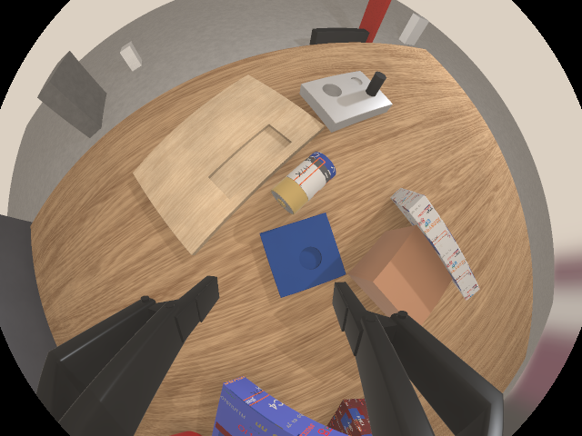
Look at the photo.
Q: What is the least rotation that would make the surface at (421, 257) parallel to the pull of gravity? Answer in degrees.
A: 90°
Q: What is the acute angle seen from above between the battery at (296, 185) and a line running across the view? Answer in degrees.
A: 45°
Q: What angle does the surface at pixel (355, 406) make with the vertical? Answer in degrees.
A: 0°
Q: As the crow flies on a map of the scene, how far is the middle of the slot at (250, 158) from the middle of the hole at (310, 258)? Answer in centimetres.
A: 12.3 cm
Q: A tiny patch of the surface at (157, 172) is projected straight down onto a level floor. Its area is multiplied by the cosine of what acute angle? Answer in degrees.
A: 0°
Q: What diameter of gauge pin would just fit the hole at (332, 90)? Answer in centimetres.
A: 2.7 cm
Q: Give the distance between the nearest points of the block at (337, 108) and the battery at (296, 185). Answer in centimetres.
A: 5.1 cm
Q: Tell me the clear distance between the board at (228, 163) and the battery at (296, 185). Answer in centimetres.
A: 1.6 cm
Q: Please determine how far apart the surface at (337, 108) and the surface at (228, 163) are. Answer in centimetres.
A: 14.6 cm
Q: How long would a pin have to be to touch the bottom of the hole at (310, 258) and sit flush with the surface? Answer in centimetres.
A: 0.4 cm
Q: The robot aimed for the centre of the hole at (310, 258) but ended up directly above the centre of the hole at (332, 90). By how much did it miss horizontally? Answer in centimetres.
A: 21.2 cm
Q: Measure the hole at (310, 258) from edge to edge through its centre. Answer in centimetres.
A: 2.3 cm
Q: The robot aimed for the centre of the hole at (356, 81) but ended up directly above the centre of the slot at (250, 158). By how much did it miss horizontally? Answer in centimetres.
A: 19.4 cm
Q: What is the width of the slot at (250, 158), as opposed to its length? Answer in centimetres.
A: 3.7 cm
